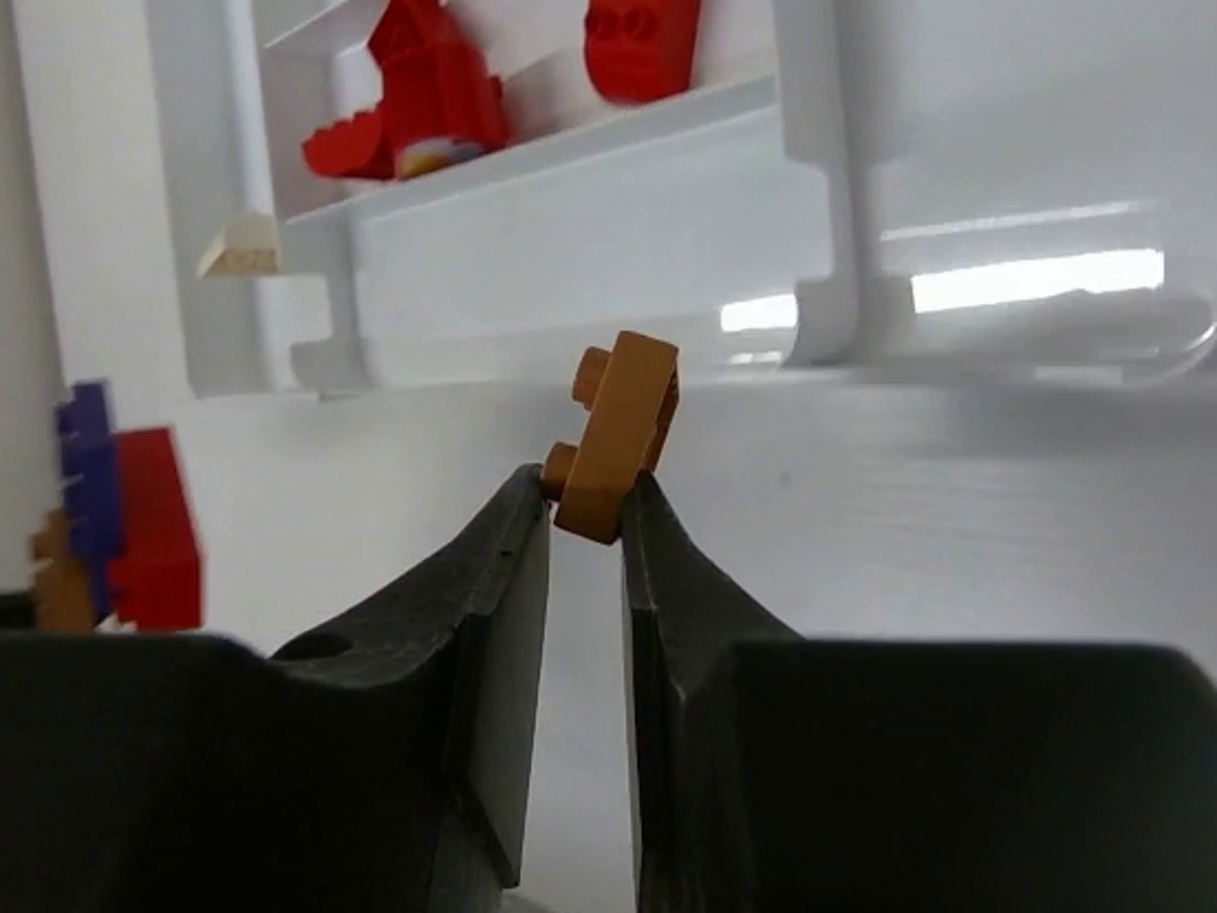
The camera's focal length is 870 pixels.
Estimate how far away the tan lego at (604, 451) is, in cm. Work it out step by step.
Real span ≈ 3.3 cm
Edge pixels: (577, 532), (645, 336)
Span in the image = √((645 − 577)² + (532 − 336)²) = 207 px
Depth = focal length × real span ÷ span in the image = 870 × 3.3 ÷ 207 = 13.9 cm
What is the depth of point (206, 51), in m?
0.468
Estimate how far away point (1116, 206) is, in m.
0.206
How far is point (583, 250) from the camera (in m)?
0.318
